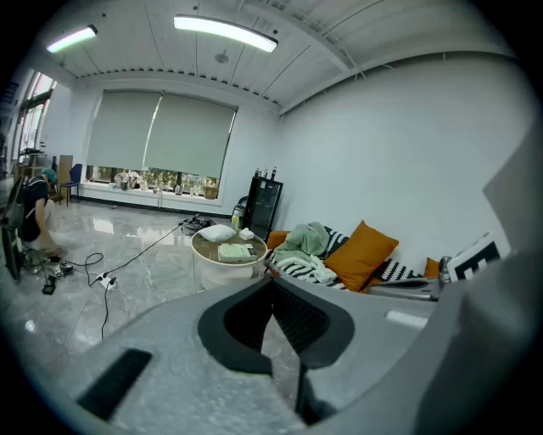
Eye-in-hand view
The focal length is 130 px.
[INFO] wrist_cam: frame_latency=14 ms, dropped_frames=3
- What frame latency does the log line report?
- The log line reports a frame latency of 14 ms.
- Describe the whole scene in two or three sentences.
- This is a bright room with white walls, a shiny tiled floor and a large window, seen through a wide-angle lens with a gripper in the foreground. A round table with items on it stands near a seat piled with orange and striped cushions. On the left, a person is crouching near some cables on the floor.
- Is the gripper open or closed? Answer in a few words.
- It looks open.
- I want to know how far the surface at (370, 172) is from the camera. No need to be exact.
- 1.0 meters from the camera.
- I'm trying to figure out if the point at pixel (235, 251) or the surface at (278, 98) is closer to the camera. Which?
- The point at pixel (235, 251).
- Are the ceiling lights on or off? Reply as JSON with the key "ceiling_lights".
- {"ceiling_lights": "on"}
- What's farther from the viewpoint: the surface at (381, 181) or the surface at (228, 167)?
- Farther: the surface at (228, 167)
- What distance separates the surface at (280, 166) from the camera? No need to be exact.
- Close to 2.6 meters.
